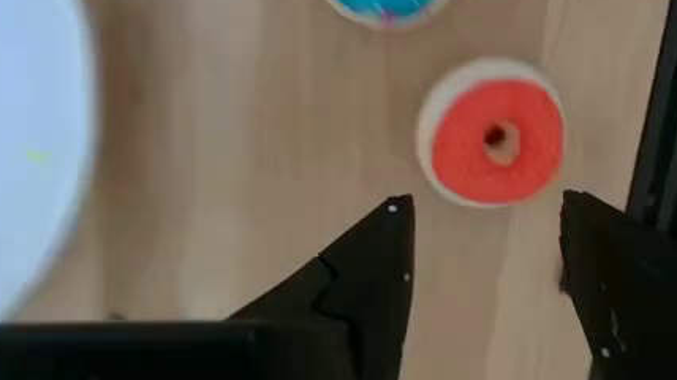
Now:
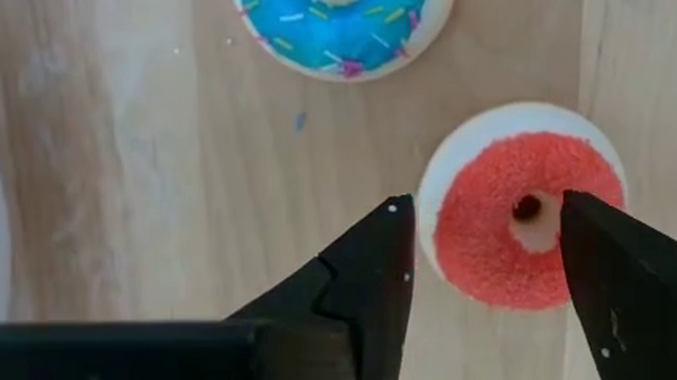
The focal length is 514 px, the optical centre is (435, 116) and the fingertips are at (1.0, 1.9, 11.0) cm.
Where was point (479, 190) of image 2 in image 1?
[464, 116]
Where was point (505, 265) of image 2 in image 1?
[477, 171]
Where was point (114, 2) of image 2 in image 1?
out of view
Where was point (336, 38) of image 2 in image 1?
out of view
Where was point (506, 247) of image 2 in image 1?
[480, 159]
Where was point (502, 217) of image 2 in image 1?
[478, 137]
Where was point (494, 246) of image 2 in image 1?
[471, 157]
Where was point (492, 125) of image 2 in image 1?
[479, 71]
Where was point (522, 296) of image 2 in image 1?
[488, 194]
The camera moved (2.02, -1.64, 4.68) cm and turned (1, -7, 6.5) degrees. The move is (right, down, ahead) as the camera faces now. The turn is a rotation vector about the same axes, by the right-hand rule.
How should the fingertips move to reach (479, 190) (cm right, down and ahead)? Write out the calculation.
In image 1: (464, 116)
Lens distortion: small
Corrected for the turn = (464, 116) rotated by (-1, 7, -6.5) degrees = (528, 118)
Shift in y = 118 − 190 = -72 px
Pixels from centre = 118 − 116 = 2 px
Depth = (focal length × move down − pixels from centre × move ahead) / shift = (514 × (-1.64) − 2 × 4.68) / (-72) = (-842.96 − 9.36) / (-72) = -852.32 / (-72) = 11.8 cm
Right of the camera = (x − centre x) × depth / focal length = (479 − 435) × 11.8 / 514 = 1.0 cm
Down from the camera = (y − centre y) × depth / focal length = (190 − 116) × 11.8 / 514 = 1.7 cm
From the fingertips = (right, down, depth) − fingertips = (1.0, 1.7, 11.8) − (1.0, 1.9, 11.0) = (0.0, -0.2, 0.8) cm
Between the fingers? maybe
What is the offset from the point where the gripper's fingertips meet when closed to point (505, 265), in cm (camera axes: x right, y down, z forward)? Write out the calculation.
In image 1: (477, 171)
Lens distortion: small
Corrected for the turn = (477, 171) rotated by (-1, 7, -6.5) degrees = (548, 172)
Shift in y = 172 − 265 = -93 px
Pixels from centre = 172 − 116 = 56 px
Depth = (focal length × move down − pixels from centre × move ahead) / shift = (514 × (-1.64) − 56 × 4.68) / (-93) = (-842.96 − 262.08) / (-93) = -1105.04 / (-93) = 11.9 cm
Right of the camera = (x − centre x) × depth / focal length = (505 − 435) × 11.9 / 514 = 1.6 cm
Down from the camera = (y − centre y) × depth / focal length = (265 − 116) × 11.9 / 514 = 3.4 cm
From the fingertips = (right, down, depth) − fingertips = (1.6, 3.4, 11.9) − (1.0, 1.9, 11.0) = (0.6, 1.5, 0.9) cm
Between the fingers? maybe
